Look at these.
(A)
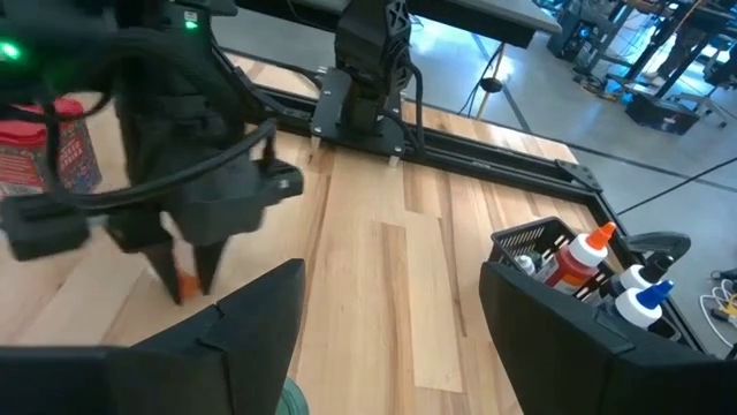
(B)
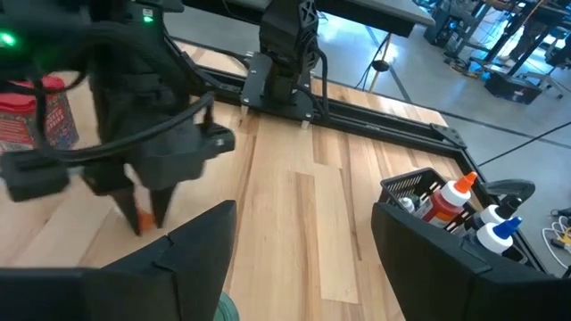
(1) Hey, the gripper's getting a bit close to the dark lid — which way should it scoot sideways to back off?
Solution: Left.
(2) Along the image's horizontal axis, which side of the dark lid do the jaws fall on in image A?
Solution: Left.
